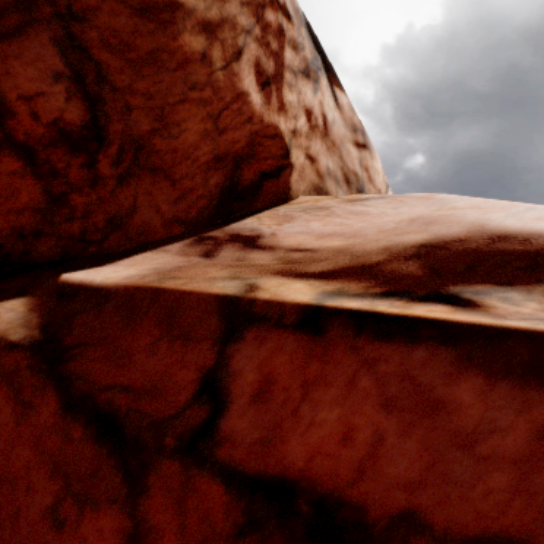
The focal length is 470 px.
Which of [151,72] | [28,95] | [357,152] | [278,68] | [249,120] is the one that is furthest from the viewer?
[357,152]

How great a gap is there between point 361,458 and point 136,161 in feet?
15.0

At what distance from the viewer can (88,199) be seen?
5.74 meters

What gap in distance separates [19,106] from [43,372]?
3.00m

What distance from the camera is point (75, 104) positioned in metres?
5.32

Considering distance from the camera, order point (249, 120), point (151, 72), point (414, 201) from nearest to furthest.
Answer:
1. point (151, 72)
2. point (414, 201)
3. point (249, 120)

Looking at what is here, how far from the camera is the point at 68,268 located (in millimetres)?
5705

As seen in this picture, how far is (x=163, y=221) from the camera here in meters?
6.32

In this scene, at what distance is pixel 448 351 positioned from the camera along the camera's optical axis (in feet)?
9.60

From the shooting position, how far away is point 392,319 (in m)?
3.20

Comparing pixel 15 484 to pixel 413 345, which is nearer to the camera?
pixel 413 345

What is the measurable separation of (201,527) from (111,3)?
17.2 ft

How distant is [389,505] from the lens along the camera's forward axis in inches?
108

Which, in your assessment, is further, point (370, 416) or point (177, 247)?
point (177, 247)

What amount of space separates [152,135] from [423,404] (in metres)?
4.77

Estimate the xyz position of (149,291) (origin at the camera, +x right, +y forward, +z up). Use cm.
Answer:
(-115, 452, -15)

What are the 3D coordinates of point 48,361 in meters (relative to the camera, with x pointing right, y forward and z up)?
(-1.88, 4.18, -0.72)

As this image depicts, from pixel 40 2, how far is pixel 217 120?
2608 mm

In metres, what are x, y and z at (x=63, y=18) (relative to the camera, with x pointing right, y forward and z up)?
(-2.32, 4.82, 2.82)

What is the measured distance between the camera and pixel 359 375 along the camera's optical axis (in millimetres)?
3134

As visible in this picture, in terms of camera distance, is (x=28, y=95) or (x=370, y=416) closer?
(x=370, y=416)

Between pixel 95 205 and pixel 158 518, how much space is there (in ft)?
12.3

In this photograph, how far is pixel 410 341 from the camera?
3.07 meters
